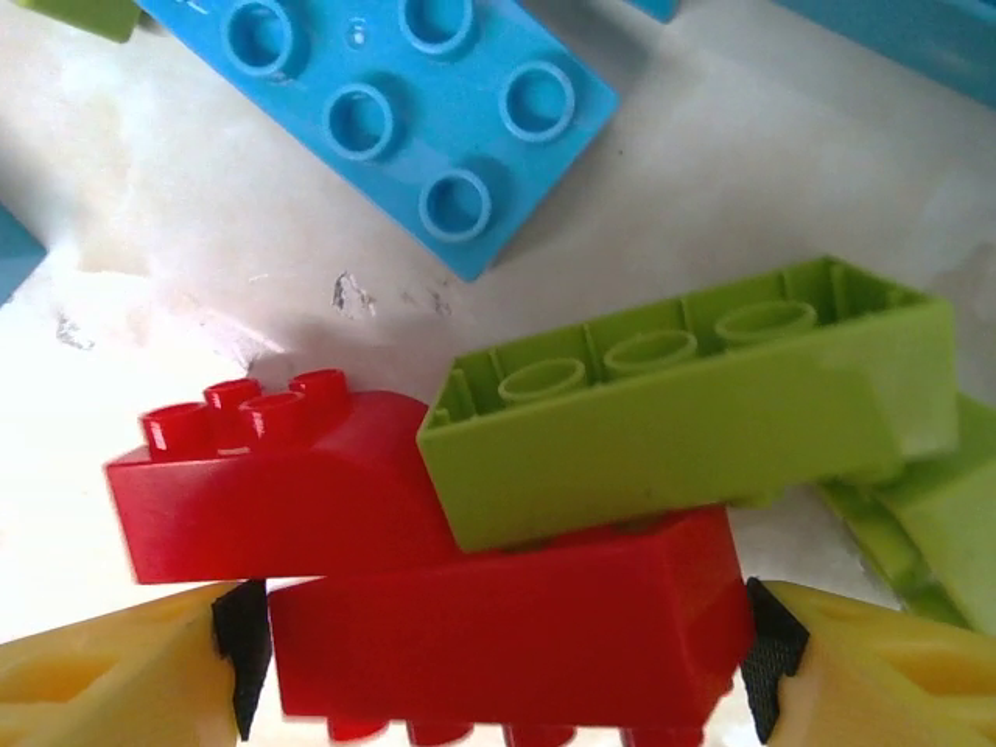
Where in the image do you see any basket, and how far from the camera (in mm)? I can't see the basket here.
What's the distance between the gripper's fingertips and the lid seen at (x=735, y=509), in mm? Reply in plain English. No lid in view, so I can't say.
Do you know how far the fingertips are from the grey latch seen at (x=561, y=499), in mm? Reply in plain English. I don't see the grey latch anywhere in the frame.
